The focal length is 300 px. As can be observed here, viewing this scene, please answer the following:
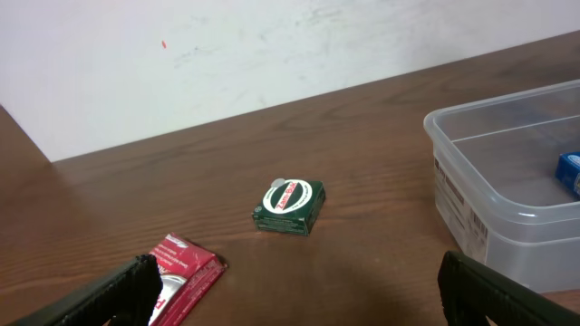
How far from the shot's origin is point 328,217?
0.326m

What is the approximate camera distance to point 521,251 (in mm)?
182

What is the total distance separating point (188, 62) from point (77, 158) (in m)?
0.341

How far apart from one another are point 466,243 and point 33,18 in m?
0.722

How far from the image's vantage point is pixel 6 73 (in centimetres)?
55.4

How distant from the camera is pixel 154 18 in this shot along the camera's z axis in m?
0.514

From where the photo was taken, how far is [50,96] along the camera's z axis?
0.582 metres

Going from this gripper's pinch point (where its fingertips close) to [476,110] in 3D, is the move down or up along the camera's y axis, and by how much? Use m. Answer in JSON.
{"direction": "up", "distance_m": 0.080}

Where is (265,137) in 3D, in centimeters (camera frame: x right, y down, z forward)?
(-4.7, -4.6, 51.4)

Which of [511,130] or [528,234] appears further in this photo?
[511,130]

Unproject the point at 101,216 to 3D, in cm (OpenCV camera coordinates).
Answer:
(-28.1, 7.9, 43.2)

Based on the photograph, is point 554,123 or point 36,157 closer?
point 554,123

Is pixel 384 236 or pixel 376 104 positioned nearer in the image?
pixel 384 236

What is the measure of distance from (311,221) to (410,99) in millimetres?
310

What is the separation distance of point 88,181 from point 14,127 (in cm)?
23.7

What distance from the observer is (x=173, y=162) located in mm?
517

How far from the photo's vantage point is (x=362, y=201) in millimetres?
333

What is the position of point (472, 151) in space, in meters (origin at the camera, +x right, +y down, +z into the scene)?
(0.173, -0.011, 0.280)

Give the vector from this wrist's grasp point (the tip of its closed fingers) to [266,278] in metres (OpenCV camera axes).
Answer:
(-0.023, 0.076, 0.186)

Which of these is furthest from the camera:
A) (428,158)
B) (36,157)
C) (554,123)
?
(36,157)

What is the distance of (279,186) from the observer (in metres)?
0.343

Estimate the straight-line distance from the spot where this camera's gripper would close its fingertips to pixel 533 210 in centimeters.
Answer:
15.7

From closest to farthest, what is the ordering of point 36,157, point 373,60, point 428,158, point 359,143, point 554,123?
1. point 554,123
2. point 428,158
3. point 359,143
4. point 373,60
5. point 36,157

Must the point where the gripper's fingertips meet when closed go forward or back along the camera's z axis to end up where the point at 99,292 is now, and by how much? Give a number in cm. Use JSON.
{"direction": "back", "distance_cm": 2.6}

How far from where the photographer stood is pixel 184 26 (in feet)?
1.716

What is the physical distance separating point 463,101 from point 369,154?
18.7cm

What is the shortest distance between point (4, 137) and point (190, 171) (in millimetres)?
429
